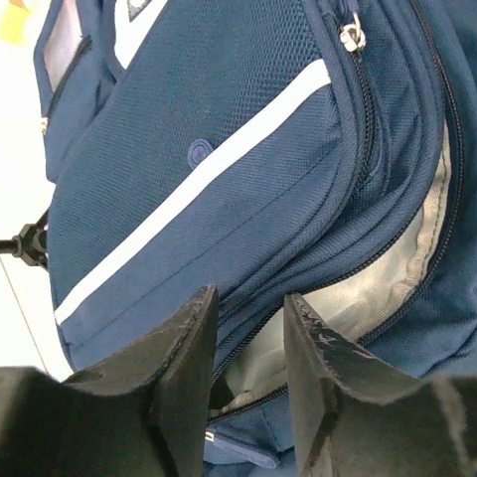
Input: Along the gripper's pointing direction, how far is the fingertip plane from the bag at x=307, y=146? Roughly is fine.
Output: 0.04 metres
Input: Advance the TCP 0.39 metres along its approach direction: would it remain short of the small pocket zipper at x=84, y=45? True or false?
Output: false
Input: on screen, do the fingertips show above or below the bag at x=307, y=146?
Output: below
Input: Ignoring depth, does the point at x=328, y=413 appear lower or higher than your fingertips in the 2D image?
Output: lower
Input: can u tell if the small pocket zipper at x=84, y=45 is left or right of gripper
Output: left
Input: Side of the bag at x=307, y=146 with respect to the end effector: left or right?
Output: right
